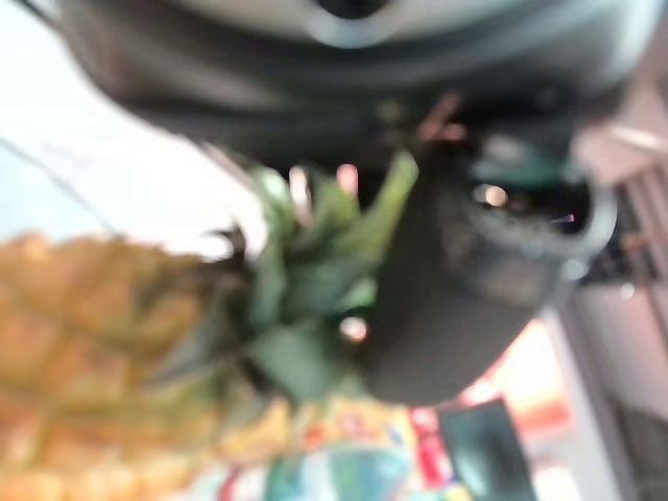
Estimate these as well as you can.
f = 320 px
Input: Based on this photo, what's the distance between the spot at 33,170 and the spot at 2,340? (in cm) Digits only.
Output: 17.9
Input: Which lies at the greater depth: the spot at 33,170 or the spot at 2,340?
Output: spot at 33,170
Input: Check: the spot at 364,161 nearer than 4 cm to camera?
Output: No.
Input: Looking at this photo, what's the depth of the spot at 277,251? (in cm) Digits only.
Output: 7.4
